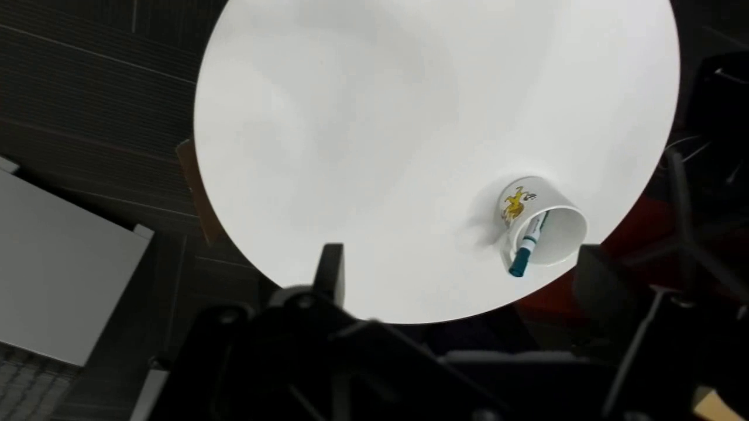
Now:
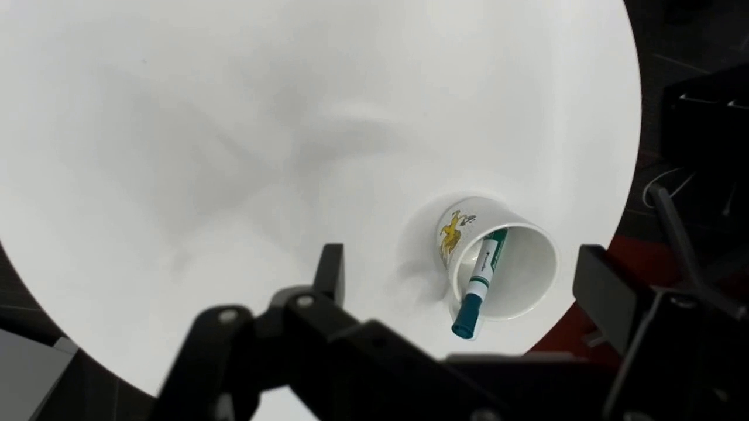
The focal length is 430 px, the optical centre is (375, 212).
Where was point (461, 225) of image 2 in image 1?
[524, 200]
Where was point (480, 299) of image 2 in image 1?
[529, 252]
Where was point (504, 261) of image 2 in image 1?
[548, 225]
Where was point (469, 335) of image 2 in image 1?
[520, 275]
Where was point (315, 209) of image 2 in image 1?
[418, 173]
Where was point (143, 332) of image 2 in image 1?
[283, 244]
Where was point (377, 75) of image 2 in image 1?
[482, 84]
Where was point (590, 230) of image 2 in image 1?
[611, 206]
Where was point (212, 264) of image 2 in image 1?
[339, 203]
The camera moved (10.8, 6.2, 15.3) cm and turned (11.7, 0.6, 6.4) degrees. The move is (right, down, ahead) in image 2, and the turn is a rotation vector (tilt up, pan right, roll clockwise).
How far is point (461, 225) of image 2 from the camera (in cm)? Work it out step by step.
Match in image 1: (524, 200)
Lens distortion: small
With the camera's turn undone = (524, 200) rotated by (-11.7, -0.6, -6.4) degrees = (523, 272)
Shift in x = 523 - 461 = 62 px
Pixels from centre = 523 - 375 = 148 px
Depth = (focal length · move right - pixels from centre · move ahead) / shift = (430 · 10.8 - 148 · 15.3) / 62 = (4644 - 2264.4) / 62 = 2379.6 / 62 = 38.4 cm
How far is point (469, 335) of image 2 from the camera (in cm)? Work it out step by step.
Match in image 1: (520, 275)
Lens distortion: small
With the camera's turn undone = (520, 275) rotated by (-11.7, -0.6, -6.4) degrees = (533, 351)
Shift in x = 533 - 469 = 64 px
Pixels from centre = 533 - 375 = 158 px
Depth = (focal length · move right - pixels from centre · move ahead) / shift = (430 · 10.8 - 158 · 15.3) / 64 = (4644 - 2417.4) / 64 = 2226.6 / 64 = 34.8 cm
